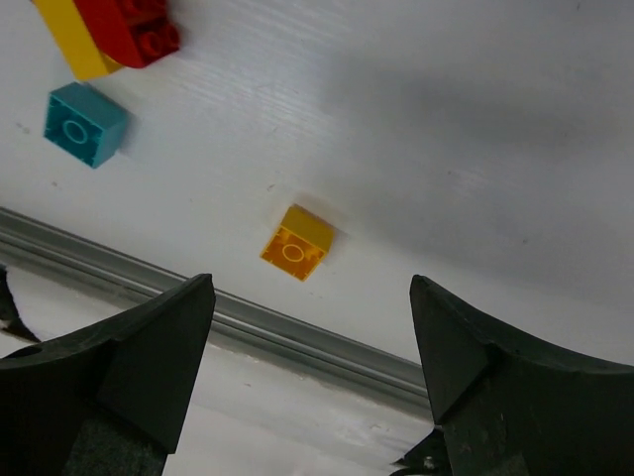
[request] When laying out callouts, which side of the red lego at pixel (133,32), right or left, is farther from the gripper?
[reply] Left
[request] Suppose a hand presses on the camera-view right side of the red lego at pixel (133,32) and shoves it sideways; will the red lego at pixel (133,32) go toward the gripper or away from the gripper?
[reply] Away from the gripper
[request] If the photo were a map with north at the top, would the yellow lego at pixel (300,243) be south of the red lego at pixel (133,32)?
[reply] Yes
